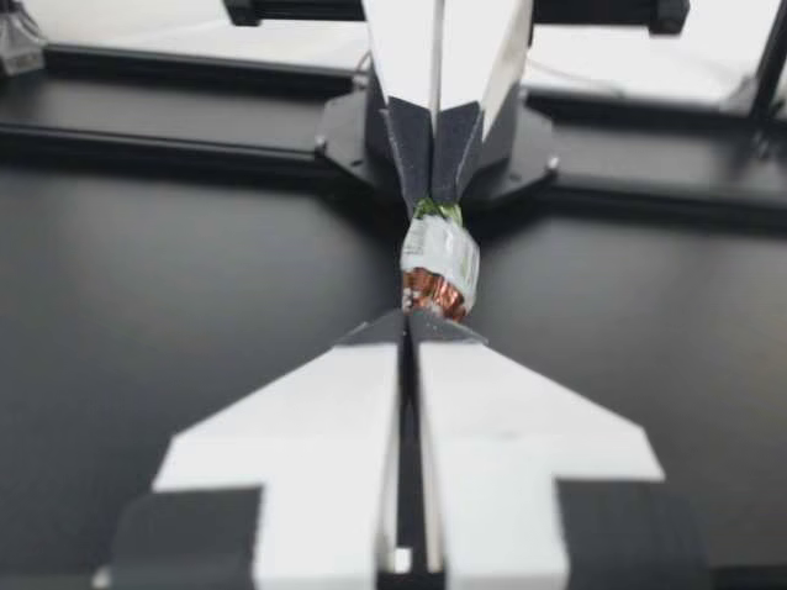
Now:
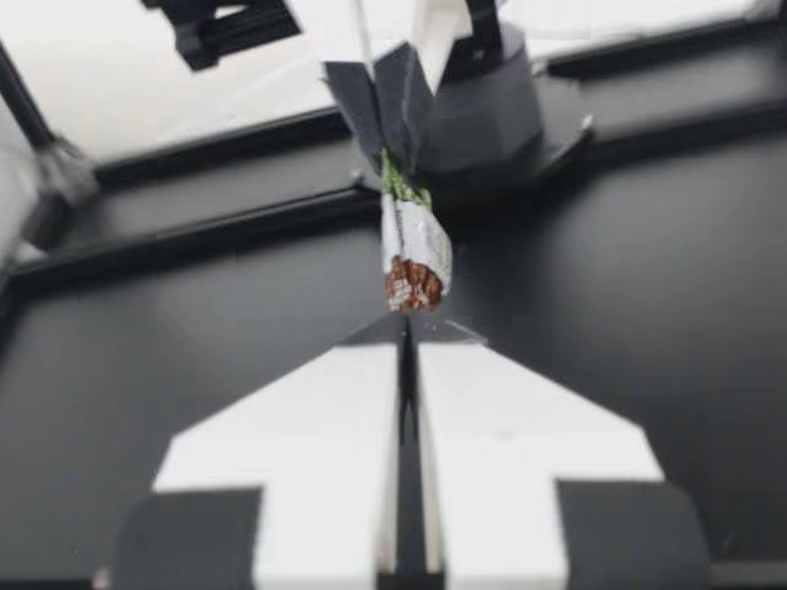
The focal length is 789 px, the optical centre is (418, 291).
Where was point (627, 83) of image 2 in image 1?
[596, 137]
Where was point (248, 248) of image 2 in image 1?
[187, 178]
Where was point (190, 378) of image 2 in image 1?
[93, 290]
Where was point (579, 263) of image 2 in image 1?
[510, 291]
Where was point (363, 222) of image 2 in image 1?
[306, 188]
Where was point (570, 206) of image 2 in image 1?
[515, 235]
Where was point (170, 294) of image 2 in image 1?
[93, 199]
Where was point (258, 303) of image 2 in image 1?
[184, 235]
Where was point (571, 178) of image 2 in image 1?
[523, 209]
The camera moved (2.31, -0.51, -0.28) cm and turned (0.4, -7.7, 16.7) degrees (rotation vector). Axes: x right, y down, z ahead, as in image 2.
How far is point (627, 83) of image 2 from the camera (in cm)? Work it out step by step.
In image 1: (596, 137)
Lens distortion: small
Without the rotation = (596, 137) rotated by (-0.4, 7.7, -16.7) degrees = (656, 75)
Shift in x = 656 − 627 = 29 px
Pixels from centre = 656 − 418 = 238 px
Depth = (focal length × move right − pixels from centre × move ahead) ÷ shift = (789 × 2.31 − 238 × (-0.28)) ÷ 29 = (1822.59 − (-66.64)) ÷ 29 = 1889.23 ÷ 29 = 65.1 cm
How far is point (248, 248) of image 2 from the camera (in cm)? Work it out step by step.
In image 1: (187, 178)
Lens distortion: small
Without the rotation = (187, 178) rotated by (-0.4, 7.7, -16.7) degrees = (276, 241)
Shift in x = 276 − 248 = 28 px
Pixels from centre = 276 − 418 = -142 px
Depth = (focal length × move right − pixels from centre × move ahead) ÷ shift = (789 × 2.31 − (-142) × (-0.28)) ÷ 28 = (1822.59 − 39.76) ÷ 28 = 1782.83 ÷ 28 = 63.7 cm
